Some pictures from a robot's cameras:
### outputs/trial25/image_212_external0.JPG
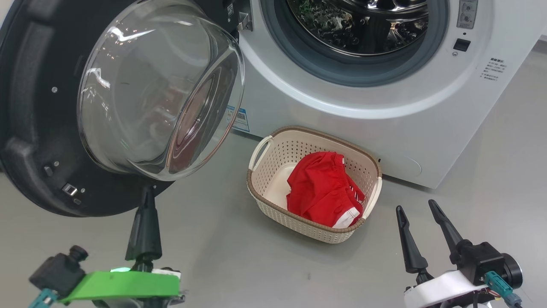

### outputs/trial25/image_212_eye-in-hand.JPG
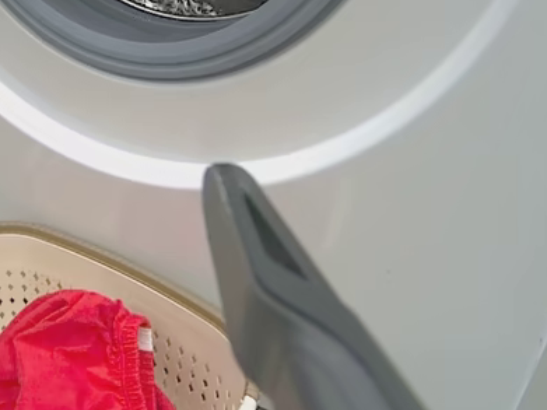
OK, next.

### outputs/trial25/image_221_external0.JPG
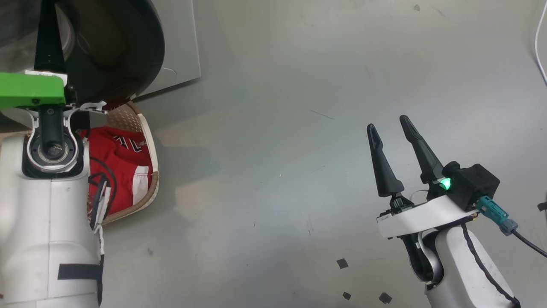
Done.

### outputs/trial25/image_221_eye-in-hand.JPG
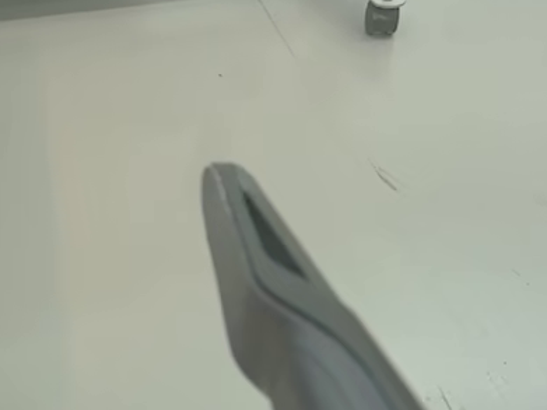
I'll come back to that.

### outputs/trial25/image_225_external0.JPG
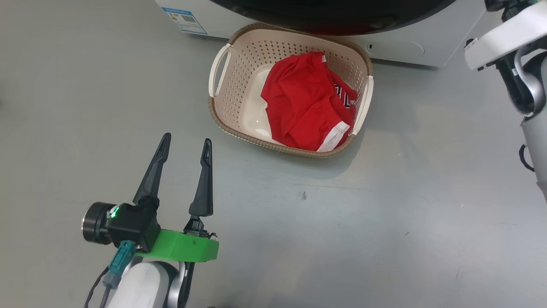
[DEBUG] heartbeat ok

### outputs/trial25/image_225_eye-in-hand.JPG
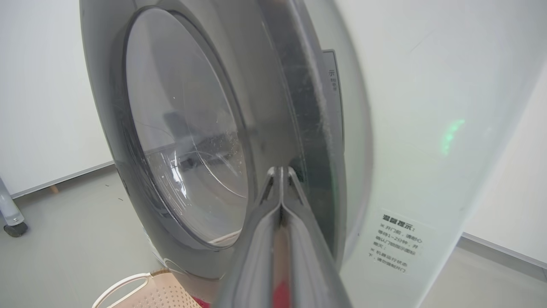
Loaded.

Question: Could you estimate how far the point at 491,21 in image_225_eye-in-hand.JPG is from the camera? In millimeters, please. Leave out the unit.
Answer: 86

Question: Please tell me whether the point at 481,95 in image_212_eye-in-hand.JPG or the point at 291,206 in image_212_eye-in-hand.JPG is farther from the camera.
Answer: point at 291,206 in image_212_eye-in-hand.JPG

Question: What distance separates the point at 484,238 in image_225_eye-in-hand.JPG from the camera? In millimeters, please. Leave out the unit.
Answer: 607

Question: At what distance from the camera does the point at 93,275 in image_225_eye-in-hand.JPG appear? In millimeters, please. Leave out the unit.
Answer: 560

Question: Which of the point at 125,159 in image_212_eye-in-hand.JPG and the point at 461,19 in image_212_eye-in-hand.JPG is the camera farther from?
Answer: point at 125,159 in image_212_eye-in-hand.JPG

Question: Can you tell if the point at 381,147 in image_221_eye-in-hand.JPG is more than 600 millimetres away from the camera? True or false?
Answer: True.

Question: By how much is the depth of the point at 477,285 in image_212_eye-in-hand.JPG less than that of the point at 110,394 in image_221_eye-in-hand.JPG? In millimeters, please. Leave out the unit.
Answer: 104

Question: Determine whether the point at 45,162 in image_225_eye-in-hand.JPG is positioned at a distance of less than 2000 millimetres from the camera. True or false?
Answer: True.

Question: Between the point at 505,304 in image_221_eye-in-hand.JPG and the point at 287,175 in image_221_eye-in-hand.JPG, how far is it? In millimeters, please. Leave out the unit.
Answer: 232

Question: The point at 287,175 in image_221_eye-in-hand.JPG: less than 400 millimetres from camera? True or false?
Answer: False.

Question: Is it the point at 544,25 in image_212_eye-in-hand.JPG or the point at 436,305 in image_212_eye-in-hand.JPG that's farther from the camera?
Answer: point at 436,305 in image_212_eye-in-hand.JPG

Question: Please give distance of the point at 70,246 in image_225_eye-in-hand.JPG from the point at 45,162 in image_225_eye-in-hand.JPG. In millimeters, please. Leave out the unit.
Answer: 404

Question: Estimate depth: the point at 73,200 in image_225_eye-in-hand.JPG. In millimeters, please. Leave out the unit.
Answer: 870

